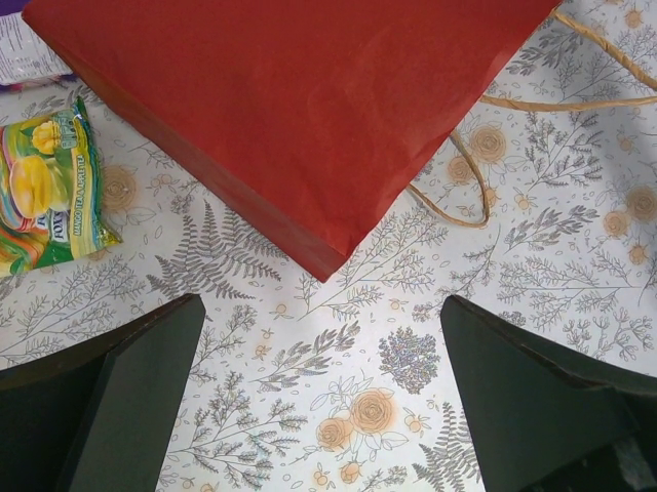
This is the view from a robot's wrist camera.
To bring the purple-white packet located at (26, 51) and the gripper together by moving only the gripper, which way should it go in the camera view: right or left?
Left.

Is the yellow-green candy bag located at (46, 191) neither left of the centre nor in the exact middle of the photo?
No.

